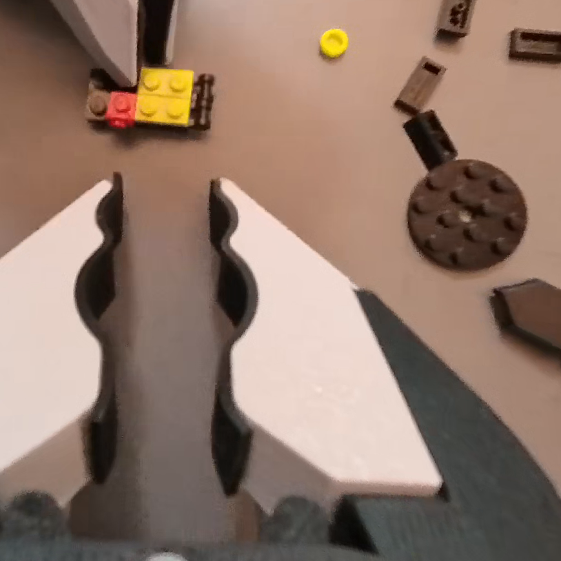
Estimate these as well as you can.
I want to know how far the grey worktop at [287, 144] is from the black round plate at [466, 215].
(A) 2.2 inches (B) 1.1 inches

A

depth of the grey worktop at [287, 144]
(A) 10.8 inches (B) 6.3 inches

B

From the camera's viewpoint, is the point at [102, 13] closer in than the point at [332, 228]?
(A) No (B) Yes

B

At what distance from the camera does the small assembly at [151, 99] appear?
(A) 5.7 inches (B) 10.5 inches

A

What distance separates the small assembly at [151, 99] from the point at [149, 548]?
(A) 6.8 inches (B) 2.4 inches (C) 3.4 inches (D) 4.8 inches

D

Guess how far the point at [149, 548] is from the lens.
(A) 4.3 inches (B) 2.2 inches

B

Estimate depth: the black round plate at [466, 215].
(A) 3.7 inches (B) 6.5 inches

B

